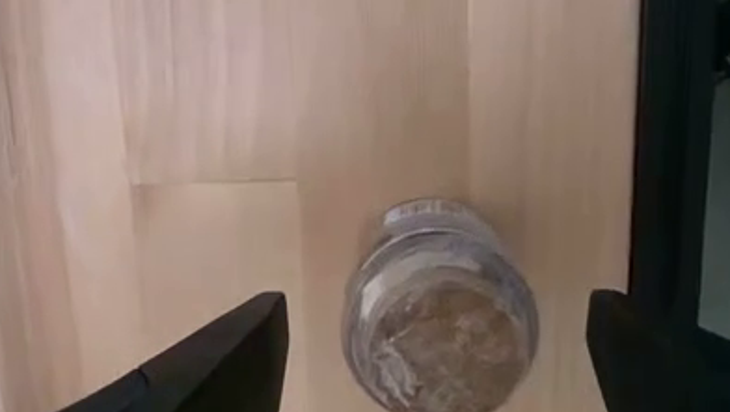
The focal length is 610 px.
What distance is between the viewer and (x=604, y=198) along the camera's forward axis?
161mm

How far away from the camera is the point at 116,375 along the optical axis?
0.575ft

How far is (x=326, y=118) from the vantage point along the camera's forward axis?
0.160 m

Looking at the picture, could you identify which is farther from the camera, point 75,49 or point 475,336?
point 75,49

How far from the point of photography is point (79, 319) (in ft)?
0.566

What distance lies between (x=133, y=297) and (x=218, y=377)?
0.109 m

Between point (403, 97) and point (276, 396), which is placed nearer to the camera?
point (276, 396)

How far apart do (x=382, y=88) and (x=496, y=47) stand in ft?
0.102

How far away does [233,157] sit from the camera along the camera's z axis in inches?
6.42

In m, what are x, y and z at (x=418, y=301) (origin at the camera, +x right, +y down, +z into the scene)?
(0.009, 0.017, 0.105)

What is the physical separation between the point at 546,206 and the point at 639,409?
0.272 feet

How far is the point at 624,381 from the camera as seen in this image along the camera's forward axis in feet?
0.292

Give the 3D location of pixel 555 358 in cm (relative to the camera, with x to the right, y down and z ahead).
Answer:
(5.4, 4.3, 17.0)

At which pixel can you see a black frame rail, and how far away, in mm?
(680, 159), 156 mm

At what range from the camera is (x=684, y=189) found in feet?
0.514

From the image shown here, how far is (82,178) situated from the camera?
0.166 m

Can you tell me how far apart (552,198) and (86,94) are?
0.127 metres
